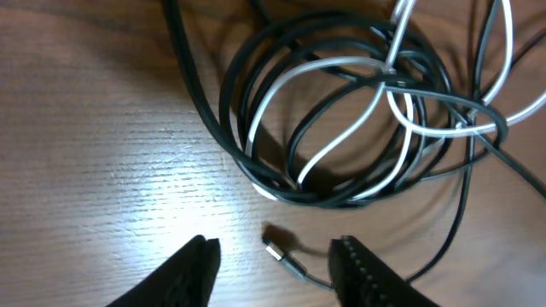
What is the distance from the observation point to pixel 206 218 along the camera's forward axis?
162 mm

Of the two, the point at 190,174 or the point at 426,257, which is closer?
the point at 190,174

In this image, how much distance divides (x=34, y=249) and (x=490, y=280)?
39.4cm

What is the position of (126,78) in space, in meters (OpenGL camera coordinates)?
(-0.066, 0.033, -0.122)

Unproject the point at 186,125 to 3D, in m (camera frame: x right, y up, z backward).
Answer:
(-0.044, 0.014, -0.138)

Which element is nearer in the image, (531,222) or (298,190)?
(298,190)

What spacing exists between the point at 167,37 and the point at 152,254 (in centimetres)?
11.9

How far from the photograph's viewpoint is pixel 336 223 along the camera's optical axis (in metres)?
0.193

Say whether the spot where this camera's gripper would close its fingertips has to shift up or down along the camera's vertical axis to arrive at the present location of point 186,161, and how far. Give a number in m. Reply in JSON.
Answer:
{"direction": "up", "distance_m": 0.030}

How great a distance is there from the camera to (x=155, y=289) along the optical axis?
0.060 meters

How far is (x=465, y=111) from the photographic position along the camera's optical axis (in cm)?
18.0

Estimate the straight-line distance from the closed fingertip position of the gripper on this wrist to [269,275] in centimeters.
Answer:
11.2

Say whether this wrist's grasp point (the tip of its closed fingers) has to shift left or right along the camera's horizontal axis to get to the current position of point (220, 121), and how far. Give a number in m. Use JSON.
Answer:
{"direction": "left", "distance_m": 0.026}

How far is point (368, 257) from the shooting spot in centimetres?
7.6

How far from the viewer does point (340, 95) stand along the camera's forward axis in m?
0.145

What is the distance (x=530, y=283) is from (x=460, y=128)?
285mm

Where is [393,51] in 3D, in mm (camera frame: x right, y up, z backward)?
(59, 51, -137)

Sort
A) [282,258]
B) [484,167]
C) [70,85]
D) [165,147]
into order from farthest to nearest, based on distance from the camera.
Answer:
[484,167], [282,258], [165,147], [70,85]

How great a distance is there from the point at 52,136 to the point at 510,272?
1.377 ft

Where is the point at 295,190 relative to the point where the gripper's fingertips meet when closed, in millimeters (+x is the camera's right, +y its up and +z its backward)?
(13, 12, -68)

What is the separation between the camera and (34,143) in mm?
121

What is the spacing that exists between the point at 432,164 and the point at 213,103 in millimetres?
157

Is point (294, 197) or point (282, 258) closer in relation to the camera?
point (294, 197)

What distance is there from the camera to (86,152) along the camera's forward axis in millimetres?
129

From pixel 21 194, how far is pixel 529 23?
30.1cm

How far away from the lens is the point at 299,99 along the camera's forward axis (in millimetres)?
150

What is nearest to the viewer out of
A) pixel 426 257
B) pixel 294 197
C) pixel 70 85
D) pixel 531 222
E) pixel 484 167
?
pixel 70 85
